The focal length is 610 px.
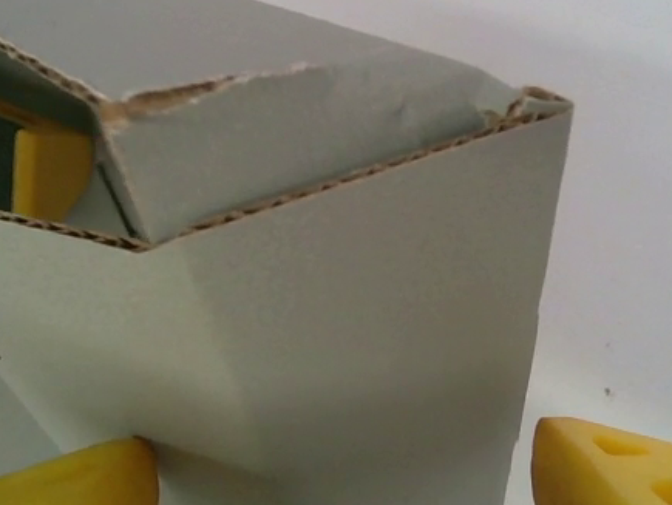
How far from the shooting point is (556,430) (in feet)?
0.281

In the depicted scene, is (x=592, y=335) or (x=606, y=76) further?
(x=606, y=76)

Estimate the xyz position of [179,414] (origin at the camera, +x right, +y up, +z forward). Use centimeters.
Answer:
(-2.1, -2.2, 8.1)

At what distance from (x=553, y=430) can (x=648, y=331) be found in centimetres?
21.0

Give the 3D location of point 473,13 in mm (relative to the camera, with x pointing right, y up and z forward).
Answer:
(78, 137, 339)

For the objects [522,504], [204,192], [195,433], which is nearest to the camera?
[204,192]

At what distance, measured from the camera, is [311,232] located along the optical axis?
64 mm

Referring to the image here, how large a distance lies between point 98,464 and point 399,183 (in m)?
0.055

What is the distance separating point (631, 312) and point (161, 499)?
0.762ft

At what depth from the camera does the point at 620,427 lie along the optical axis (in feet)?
0.836

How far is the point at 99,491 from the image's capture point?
76mm

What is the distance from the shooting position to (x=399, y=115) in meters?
0.065

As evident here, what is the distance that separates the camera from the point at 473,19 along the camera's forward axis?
33.7 centimetres

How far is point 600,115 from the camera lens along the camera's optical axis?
1.009 ft

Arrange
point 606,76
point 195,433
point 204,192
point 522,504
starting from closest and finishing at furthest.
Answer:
point 204,192
point 195,433
point 522,504
point 606,76

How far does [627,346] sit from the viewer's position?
0.872 ft

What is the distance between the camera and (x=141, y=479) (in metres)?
0.090

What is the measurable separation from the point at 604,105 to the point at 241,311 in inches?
11.67

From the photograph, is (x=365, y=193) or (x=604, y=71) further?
(x=604, y=71)

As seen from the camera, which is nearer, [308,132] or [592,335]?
[308,132]

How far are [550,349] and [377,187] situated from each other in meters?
0.229

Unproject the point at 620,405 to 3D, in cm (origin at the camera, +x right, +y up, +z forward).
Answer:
(11.9, -6.4, 25.8)
